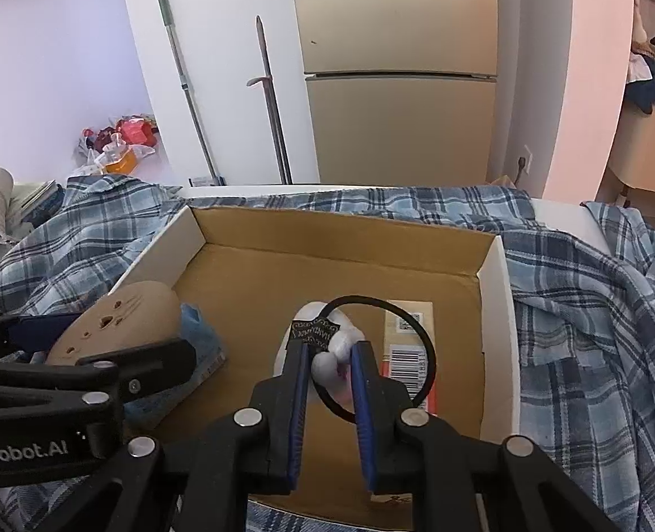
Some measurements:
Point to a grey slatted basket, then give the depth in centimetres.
I can't see the grey slatted basket here.
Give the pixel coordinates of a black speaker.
No black speaker in view, so I can't say.
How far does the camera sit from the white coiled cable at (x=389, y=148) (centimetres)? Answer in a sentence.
I don't see a white coiled cable.
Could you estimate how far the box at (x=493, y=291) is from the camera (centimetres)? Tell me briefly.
About 20.1 cm.
